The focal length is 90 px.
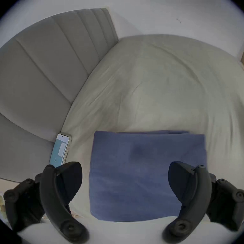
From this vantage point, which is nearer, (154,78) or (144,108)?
(144,108)

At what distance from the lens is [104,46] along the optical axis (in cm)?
45.1

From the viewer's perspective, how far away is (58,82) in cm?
25.2

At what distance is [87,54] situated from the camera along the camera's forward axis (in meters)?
0.34

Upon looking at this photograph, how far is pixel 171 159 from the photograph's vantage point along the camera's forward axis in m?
0.15

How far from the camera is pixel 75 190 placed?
0.218 feet

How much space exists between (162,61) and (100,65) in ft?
0.96

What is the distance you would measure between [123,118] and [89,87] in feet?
0.69

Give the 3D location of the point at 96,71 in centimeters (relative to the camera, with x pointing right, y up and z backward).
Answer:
(-12.2, 23.4, -37.0)

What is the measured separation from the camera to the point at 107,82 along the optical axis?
0.30 meters

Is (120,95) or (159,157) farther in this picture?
(120,95)

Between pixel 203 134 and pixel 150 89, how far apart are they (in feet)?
0.61

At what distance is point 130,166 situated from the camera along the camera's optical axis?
0.556 feet

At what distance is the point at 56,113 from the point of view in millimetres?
268

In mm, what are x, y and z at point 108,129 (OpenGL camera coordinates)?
(-33, -20, -223)

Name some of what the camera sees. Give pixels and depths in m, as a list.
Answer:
- folded blue shirt (145, 173): 0.158 m

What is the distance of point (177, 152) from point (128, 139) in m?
0.11

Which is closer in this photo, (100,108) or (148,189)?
(148,189)
